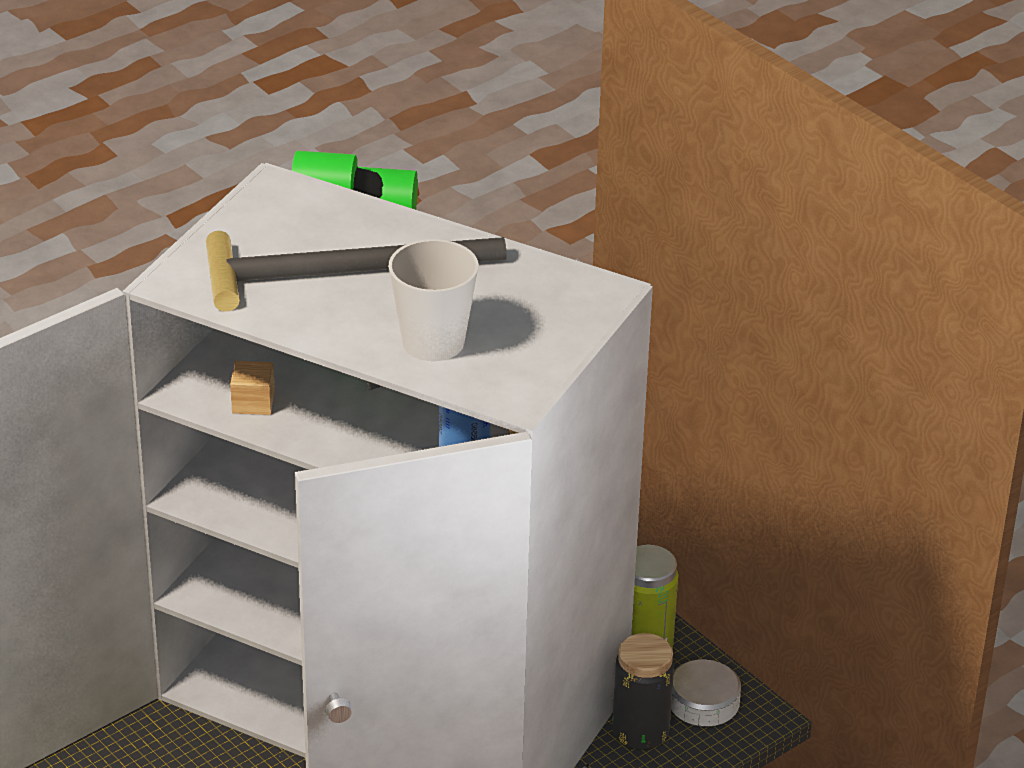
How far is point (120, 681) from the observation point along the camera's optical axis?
3.261m

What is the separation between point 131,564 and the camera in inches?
124.93

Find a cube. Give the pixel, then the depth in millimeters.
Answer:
(252, 387), 3010 millimeters

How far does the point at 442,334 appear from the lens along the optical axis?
284.8 centimetres

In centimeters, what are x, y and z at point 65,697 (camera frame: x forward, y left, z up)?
(321.2, 50.9, -35.7)

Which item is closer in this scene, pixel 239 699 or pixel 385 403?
pixel 385 403

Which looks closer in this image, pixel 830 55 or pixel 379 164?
pixel 379 164

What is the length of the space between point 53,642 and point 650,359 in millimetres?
1019

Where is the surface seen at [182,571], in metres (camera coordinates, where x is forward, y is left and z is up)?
(3.268, 0.382, -0.217)

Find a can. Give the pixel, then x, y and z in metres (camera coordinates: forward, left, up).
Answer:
[705,693], at (3.297, -0.226, -0.362)

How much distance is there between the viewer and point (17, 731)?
3.188 metres

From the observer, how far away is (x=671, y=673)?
3.215 metres

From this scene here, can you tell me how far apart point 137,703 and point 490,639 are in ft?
1.867

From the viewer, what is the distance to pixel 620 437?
303.8cm

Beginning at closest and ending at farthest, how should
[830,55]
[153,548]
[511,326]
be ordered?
[511,326] < [153,548] < [830,55]

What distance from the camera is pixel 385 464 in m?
2.743

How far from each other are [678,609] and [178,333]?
116.5 cm

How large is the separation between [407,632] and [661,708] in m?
0.460

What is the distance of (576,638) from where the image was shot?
311.1 cm
